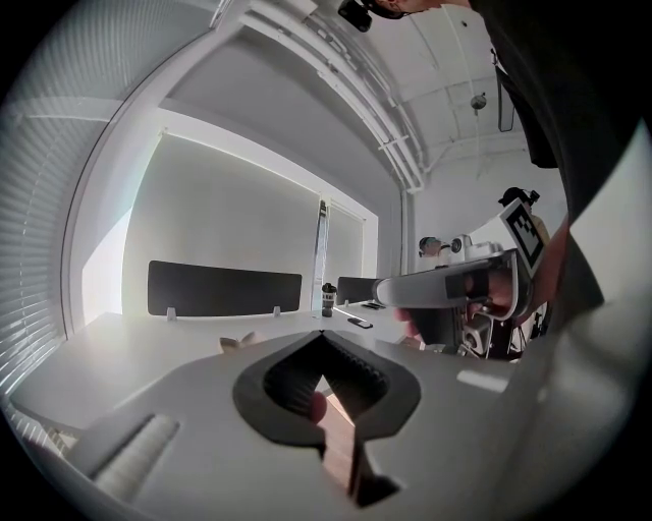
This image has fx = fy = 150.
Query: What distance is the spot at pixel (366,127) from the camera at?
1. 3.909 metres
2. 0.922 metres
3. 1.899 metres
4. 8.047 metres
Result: 3
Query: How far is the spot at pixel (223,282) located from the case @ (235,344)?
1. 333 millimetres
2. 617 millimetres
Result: 1
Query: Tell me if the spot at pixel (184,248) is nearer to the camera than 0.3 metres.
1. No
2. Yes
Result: 1
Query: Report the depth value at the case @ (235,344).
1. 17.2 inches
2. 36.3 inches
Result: 1
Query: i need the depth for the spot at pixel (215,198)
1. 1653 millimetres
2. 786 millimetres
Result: 2
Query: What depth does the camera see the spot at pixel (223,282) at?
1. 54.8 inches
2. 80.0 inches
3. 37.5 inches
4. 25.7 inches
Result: 4
